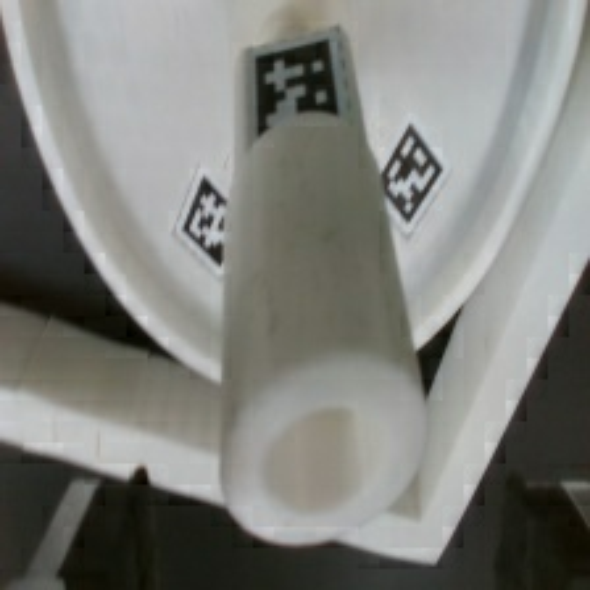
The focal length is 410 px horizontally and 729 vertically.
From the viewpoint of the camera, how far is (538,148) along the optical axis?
16.5 cm

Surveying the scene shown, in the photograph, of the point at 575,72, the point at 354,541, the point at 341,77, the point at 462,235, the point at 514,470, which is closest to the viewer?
the point at 341,77

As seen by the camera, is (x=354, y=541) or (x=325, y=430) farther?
(x=354, y=541)

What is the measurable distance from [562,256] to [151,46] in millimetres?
170

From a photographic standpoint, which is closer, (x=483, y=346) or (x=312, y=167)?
(x=312, y=167)

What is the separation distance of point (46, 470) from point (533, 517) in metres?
0.266

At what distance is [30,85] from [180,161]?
5.7 centimetres

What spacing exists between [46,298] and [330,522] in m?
0.176

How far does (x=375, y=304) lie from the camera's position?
0.080m

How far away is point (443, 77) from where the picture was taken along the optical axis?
168 mm

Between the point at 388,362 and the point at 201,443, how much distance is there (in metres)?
0.152

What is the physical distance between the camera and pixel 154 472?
212 millimetres

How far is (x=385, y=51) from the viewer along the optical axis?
6.46 inches

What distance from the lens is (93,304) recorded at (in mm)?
211

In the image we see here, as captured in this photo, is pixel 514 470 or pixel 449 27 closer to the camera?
pixel 449 27

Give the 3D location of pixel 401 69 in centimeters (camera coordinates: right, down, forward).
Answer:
(4.1, -5.0, 16.7)

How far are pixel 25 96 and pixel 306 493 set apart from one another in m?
0.140

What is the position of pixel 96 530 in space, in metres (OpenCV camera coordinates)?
(-0.035, 0.023, 0.072)

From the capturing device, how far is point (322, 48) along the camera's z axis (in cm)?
11.6

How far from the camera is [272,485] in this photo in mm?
89

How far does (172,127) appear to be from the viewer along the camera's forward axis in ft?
0.575

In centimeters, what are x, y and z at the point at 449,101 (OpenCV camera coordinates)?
(6.2, -4.4, 17.2)

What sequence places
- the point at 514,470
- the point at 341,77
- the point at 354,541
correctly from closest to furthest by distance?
the point at 341,77
the point at 354,541
the point at 514,470
